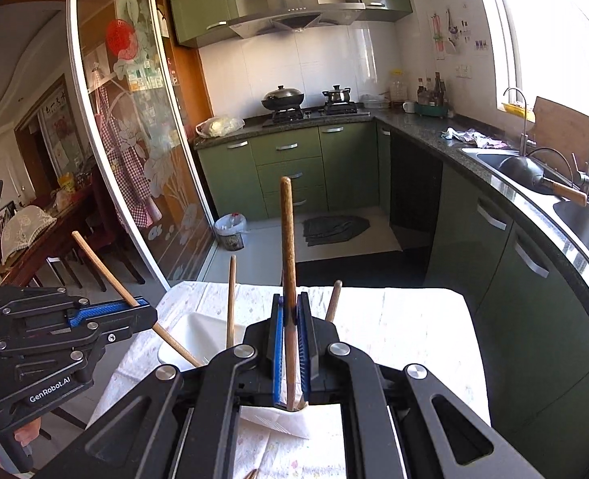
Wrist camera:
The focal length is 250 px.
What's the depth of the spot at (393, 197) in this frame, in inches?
57.7 inches
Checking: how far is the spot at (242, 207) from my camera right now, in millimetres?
1911 millimetres
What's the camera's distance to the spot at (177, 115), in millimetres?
1389 millimetres
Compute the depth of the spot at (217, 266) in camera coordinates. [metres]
1.715 metres
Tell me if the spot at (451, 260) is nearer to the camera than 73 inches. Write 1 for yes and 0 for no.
1
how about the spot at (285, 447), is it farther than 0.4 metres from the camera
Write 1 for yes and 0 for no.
0
